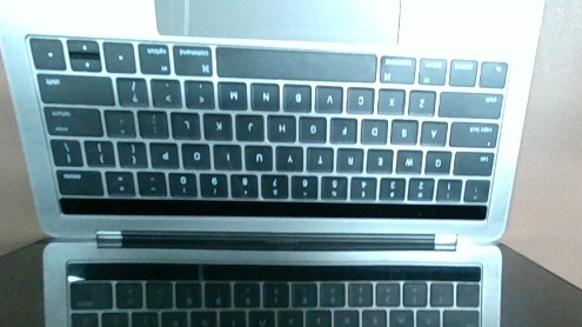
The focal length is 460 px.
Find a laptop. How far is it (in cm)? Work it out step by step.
Location: (271, 127)
Edges: (33, 188), (512, 188)
Size in pixels = 512 − 33 = 479 px
Physical size ≈ 30.2 cm
Distance from the camera = focal length × physical size ÷ size in pixels = 460 × 30.2 ÷ 479 = 29.0 cm
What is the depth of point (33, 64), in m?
0.25
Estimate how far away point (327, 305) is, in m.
0.21
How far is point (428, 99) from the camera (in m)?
0.28
